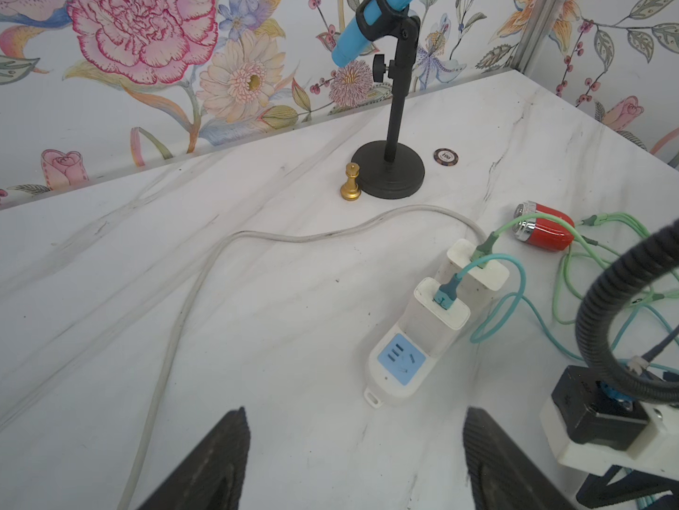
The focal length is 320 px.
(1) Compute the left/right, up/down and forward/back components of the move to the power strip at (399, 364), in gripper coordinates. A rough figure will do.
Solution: right: 4 cm; down: 13 cm; forward: 15 cm
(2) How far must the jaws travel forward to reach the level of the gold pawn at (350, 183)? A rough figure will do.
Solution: approximately 36 cm
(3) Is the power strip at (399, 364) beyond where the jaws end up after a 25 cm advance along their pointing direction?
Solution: nope
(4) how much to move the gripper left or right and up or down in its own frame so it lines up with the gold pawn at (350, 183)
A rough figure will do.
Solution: left: 1 cm; down: 3 cm
